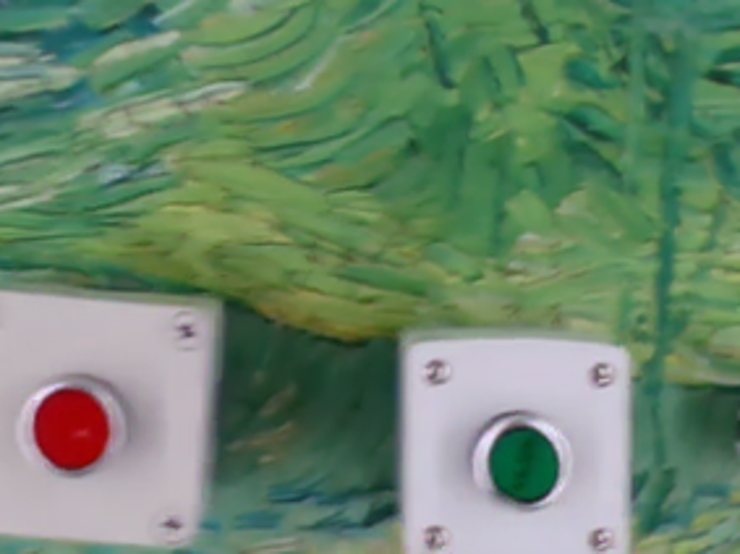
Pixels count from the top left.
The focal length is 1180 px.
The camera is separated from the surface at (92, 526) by 13.6in.
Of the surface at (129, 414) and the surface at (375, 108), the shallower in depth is the surface at (129, 414).
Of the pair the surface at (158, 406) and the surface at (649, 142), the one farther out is the surface at (649, 142).
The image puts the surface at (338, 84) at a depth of 16.7in.
